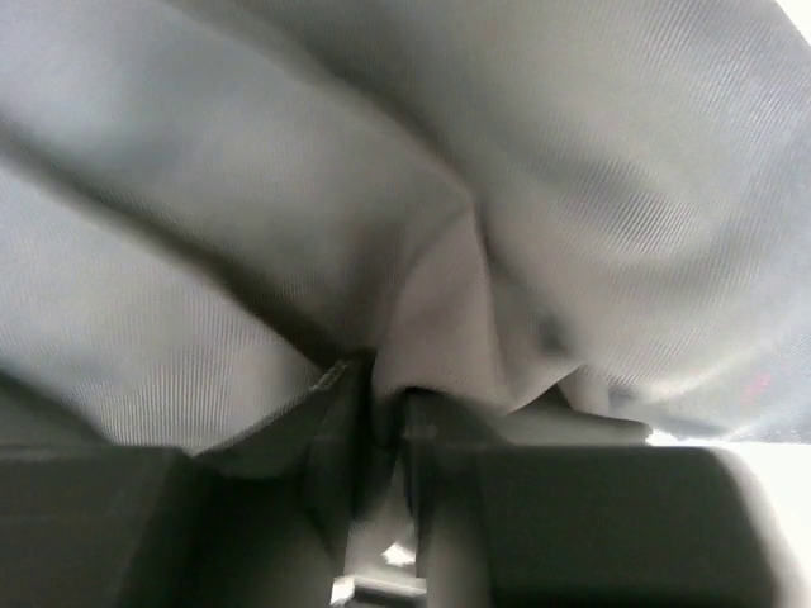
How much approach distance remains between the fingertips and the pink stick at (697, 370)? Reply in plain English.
The camera can't see the pink stick from here.
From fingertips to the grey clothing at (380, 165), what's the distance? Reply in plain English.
That's about 6.1 cm.
